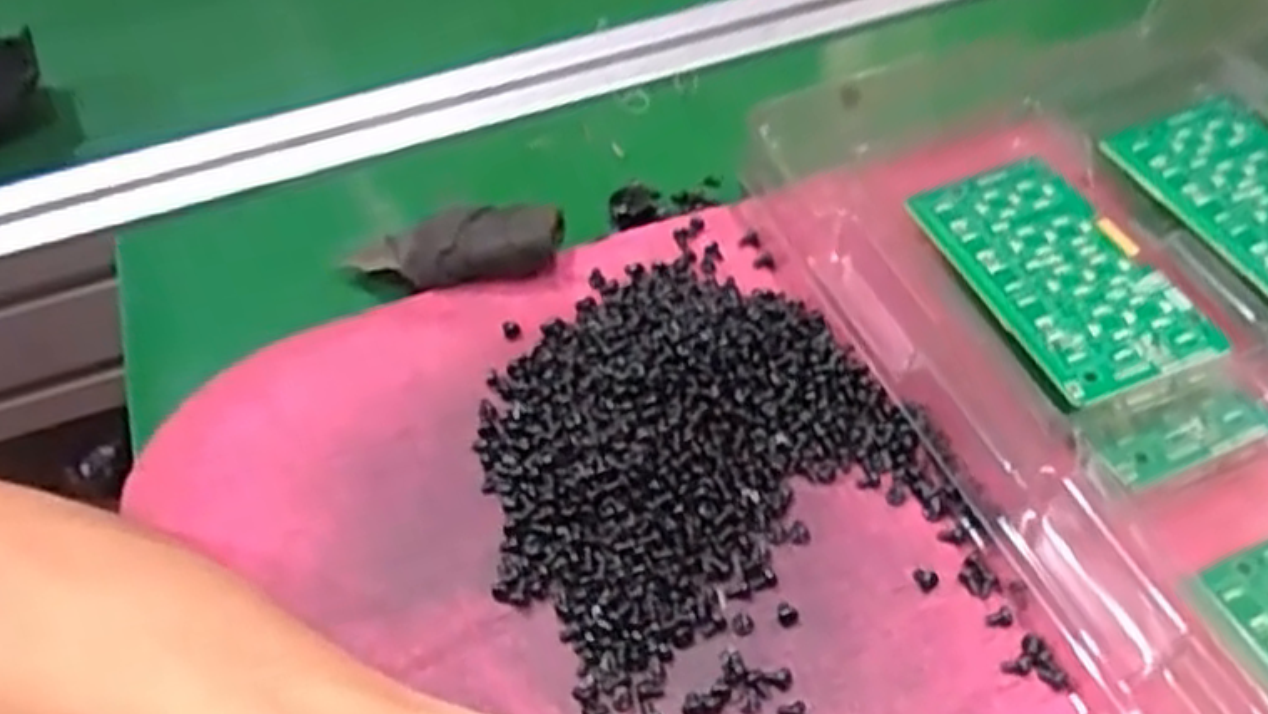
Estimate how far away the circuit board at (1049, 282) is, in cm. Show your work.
Endpoints: (908, 199), (1228, 351)
True size ~ 9.9 cm
Apparent size = sqrt((1228 - 908)**2 + (351 - 199)**2) = 354 px
Focal length ~ 1150 px
Distance = focal length * true size / apparent size = 1150 * 9.9 / 354 = 32.2 cm
